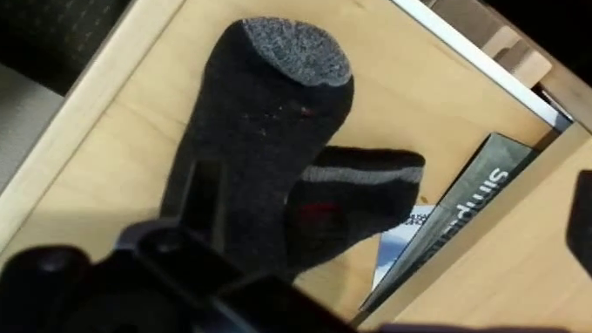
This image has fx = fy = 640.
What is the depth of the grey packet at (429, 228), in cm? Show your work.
Physical size ≈ 13.2 cm
Edges: (376, 282), (517, 141)
Size in pixels = sqrt((517 - 376)^2 + (282 - 141)^2) = 199 px
Depth = focal length * physical size / size in pixels = 640 * 13.2 / 199 = 42.5 cm
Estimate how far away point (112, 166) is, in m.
0.366
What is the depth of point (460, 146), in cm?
38.5
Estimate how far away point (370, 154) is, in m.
0.375
